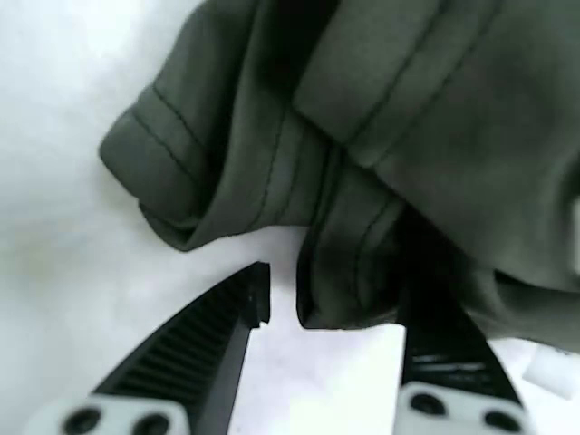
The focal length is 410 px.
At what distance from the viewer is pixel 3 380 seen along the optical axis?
13.7 cm

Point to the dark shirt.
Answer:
(408, 109)

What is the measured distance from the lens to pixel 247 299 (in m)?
0.114

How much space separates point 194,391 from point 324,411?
3.00 inches

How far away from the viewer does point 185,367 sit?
0.089m

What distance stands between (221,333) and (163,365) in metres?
0.016

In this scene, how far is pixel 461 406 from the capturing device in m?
0.074

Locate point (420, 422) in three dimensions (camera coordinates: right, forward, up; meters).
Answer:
(0.023, 0.071, -0.035)

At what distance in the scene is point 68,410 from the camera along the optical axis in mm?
73

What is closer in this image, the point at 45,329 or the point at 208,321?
the point at 208,321

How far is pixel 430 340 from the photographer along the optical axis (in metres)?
0.091

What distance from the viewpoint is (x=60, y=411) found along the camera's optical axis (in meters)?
0.072

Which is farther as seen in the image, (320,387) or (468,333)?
(320,387)

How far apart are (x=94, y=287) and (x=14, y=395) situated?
0.054 m

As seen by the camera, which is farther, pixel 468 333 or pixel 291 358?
pixel 291 358

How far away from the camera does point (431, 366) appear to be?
84mm

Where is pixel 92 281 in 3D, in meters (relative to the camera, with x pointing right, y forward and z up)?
(-0.060, 0.126, -0.020)
